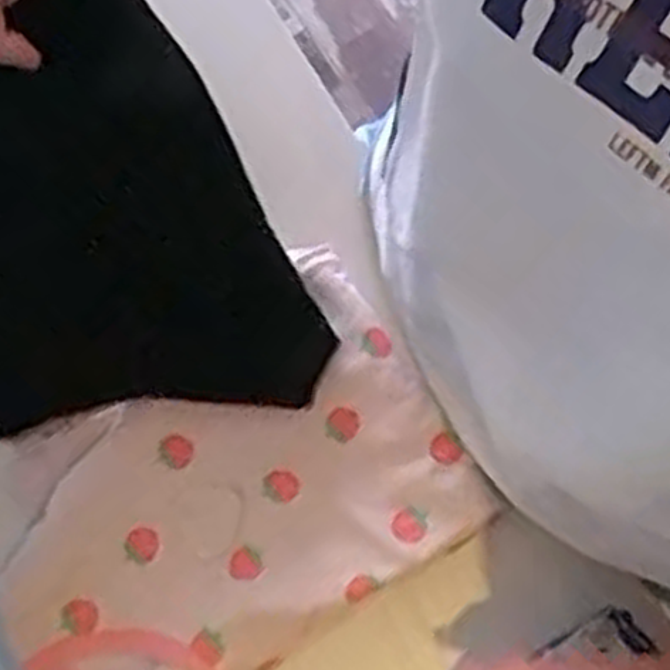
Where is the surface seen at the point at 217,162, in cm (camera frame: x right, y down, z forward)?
(-6.9, -10.2, 64.9)

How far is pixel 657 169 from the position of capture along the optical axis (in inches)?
9.38

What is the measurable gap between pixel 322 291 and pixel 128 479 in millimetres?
157

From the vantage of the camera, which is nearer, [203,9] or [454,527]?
[454,527]

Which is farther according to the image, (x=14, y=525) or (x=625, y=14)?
(x=14, y=525)

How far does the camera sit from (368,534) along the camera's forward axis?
0.640 meters

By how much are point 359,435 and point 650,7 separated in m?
0.445

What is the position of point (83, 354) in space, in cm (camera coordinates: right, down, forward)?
(-14.9, 1.1, 65.9)

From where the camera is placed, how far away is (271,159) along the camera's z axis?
1054 mm

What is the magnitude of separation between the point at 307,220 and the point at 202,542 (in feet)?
1.635

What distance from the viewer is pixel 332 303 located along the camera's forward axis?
0.665m

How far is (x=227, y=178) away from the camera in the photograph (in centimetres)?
65.1

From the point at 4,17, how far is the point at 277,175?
1.599 feet

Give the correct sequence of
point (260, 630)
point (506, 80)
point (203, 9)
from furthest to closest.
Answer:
point (203, 9) > point (260, 630) > point (506, 80)

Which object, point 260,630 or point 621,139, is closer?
point 621,139

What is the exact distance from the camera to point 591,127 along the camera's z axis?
246mm

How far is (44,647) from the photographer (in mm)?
629

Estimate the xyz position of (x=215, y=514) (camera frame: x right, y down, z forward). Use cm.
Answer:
(-6.8, 10.2, 64.1)

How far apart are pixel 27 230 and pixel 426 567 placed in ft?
0.983

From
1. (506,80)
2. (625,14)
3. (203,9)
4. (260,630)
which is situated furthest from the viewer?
(203,9)

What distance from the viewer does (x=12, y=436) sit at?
660 mm

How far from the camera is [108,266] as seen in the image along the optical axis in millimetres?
653

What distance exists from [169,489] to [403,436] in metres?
0.138
